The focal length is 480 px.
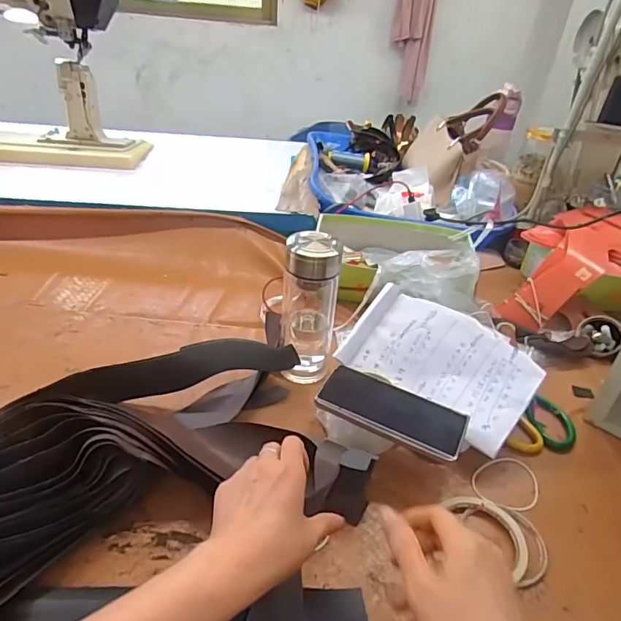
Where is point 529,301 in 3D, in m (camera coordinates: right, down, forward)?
(0.375, -0.016, 0.815)

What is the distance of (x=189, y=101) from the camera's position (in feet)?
7.47

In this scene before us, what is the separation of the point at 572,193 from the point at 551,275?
461 millimetres

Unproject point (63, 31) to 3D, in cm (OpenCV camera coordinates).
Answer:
(-52.4, -59.0, 100.7)

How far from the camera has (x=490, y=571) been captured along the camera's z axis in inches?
12.28

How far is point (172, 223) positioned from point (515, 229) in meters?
0.73

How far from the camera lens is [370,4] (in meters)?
2.01

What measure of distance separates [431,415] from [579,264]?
496 millimetres

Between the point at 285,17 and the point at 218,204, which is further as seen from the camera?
the point at 285,17

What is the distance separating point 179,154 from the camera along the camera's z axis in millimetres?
1196

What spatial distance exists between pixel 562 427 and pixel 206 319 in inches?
21.54

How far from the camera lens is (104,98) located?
2.16m

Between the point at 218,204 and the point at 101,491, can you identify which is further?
the point at 218,204

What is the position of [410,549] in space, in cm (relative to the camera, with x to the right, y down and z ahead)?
(7.1, 16.9, 33.5)

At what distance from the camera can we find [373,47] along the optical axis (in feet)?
6.88

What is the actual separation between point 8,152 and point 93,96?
0.23 meters

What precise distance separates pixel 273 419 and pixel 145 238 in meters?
0.54

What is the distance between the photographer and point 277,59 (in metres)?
2.20

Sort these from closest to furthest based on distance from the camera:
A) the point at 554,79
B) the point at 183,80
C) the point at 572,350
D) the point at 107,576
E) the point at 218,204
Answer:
the point at 107,576 → the point at 572,350 → the point at 218,204 → the point at 554,79 → the point at 183,80

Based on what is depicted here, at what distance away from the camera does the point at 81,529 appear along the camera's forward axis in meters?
0.43

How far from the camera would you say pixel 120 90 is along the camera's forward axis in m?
2.17

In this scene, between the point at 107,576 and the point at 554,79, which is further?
the point at 554,79

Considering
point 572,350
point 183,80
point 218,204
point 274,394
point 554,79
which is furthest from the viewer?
point 183,80
